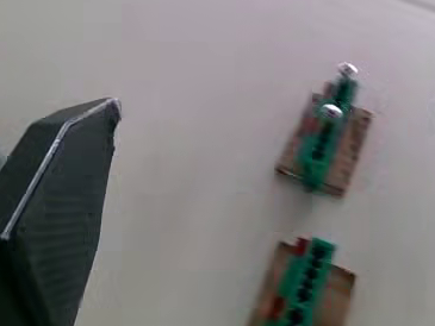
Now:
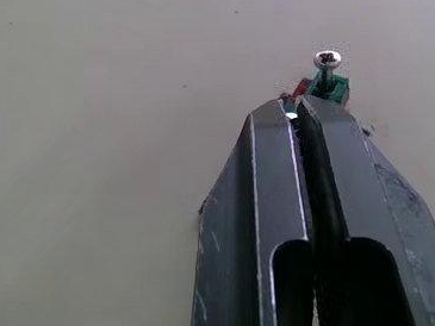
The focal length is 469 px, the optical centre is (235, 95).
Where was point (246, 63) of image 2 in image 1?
[296, 68]
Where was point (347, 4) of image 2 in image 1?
[366, 30]
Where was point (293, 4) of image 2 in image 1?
[329, 29]
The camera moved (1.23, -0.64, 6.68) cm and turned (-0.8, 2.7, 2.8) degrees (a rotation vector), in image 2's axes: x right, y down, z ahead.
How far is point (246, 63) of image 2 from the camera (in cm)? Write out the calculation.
Match in image 1: (296, 68)
Lens distortion: small
Without the rotation = (296, 68) rotated by (0.8, -2.7, -2.8) degrees = (272, 59)
Parallax in x = 272 - 246 = 26 px
Pixels from centre = 272 - 235 = 37 px
Depth = (focal length · move right - pixels from centre · move ahead) / parallax = (469 · 1.23 - 37 · 6.68) / 26 = (576.87 - 247.16) / 26 = 329.71 / 26 = 12.7 cm
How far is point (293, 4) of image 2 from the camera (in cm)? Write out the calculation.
Match in image 1: (329, 29)
Lens distortion: small
Without the rotation = (329, 29) rotated by (0.8, -2.7, -2.8) degrees = (303, 19)
Parallax in y = 19 - 4 = 15 px
Pixels from centre = 19 - 95 = -76 px
Depth = (focal length · move down - pixels from centre · move ahead) / parallax = (469 · (-0.64) - (-76) · 6.68) / 15 = (-300.16 - (-507.68)) / 15 = 207.52 / 15 = 13.8 cm
